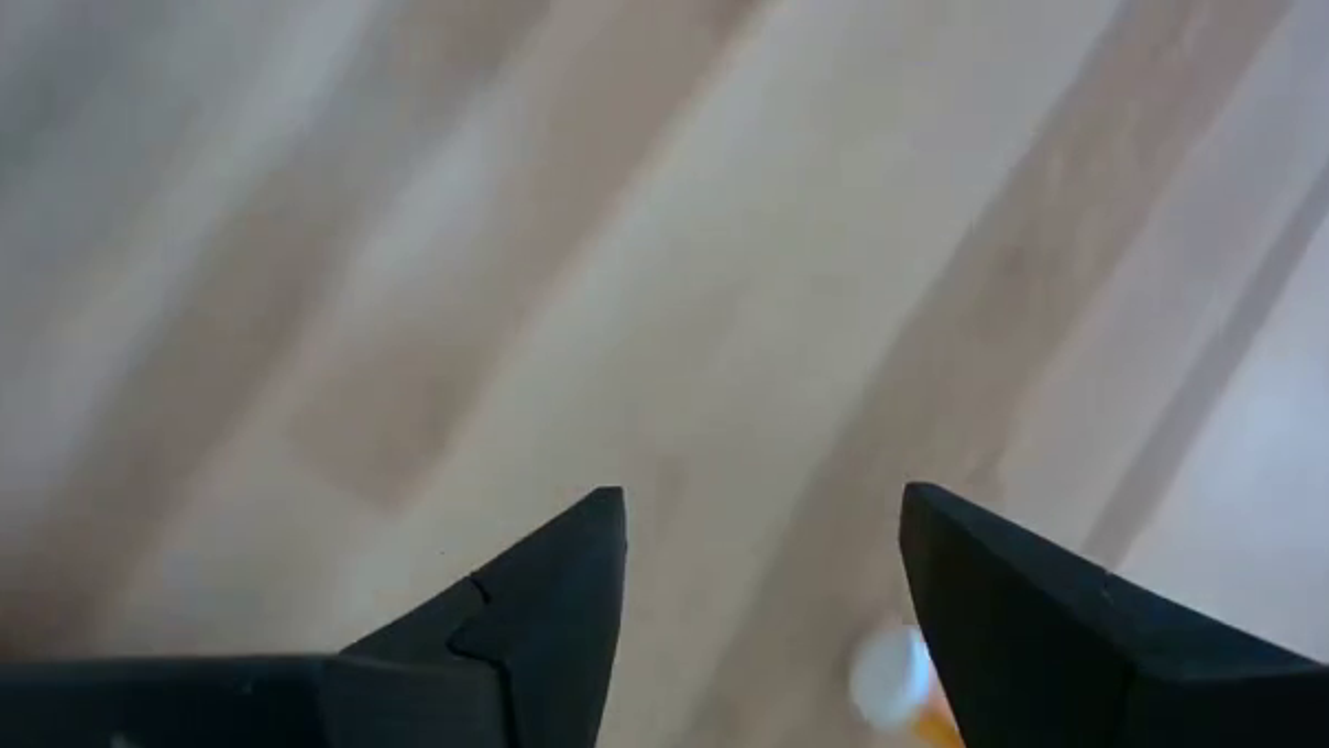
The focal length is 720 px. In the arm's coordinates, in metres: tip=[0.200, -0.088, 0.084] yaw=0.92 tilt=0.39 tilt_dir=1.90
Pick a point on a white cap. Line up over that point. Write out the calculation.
White cap: pixel (894, 676)
Spot straight below the gripper: (662, 452)
Gap right in the image ≈ 0.068 m
Gap up in the image ≈ -0.068 m
Image right, in the arm's axes = (cos(yaw), sin(yaw)) = (cos(0.92), sin(0.92)) = (0.606, 0.796)
Image up, in the arm's axes = (-sin(yaw), cos(yaw)) = (-0.796, 0.606)
Move = gap right × image right + gap up × image up = 0.068 × (0.606, 0.796) + (-0.068) × (-0.796, 0.606) = (0.095, 0.013) m
Target = tip + move = (0.200, -0.088) + (0.095, 0.013) = (0.295, -0.075) m
Length of the move = √(0.095² + 0.013²) = 0.096 m
Already lined up (within 0.02 m)? 0.096 ≥ 0.02, so no
